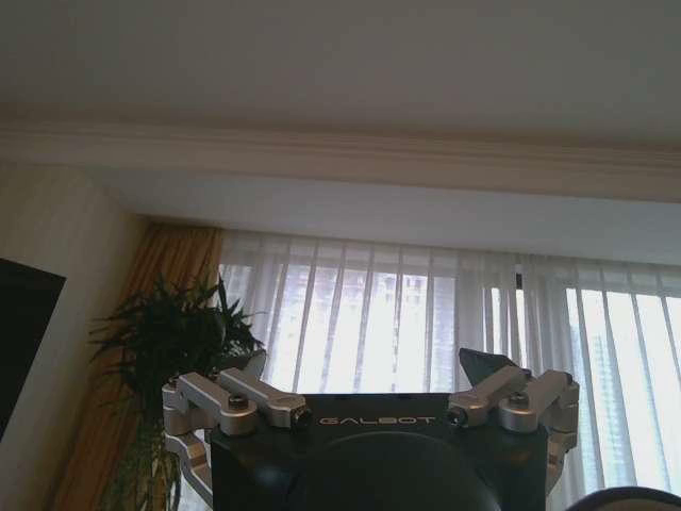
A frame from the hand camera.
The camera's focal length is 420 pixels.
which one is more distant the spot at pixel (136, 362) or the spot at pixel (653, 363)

The spot at pixel (653, 363)

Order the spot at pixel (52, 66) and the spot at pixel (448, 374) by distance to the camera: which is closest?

The spot at pixel (52, 66)

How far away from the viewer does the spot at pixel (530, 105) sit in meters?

1.74m

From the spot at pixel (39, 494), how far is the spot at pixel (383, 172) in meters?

2.39m

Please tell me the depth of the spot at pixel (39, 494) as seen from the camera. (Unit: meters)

2.14m

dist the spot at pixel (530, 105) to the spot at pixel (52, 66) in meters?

2.07m

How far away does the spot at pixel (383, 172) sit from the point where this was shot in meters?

1.99m

